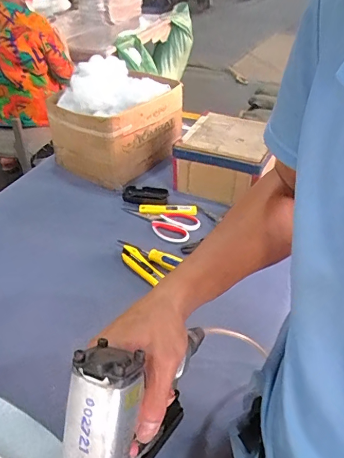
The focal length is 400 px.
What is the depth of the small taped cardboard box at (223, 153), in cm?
100.7
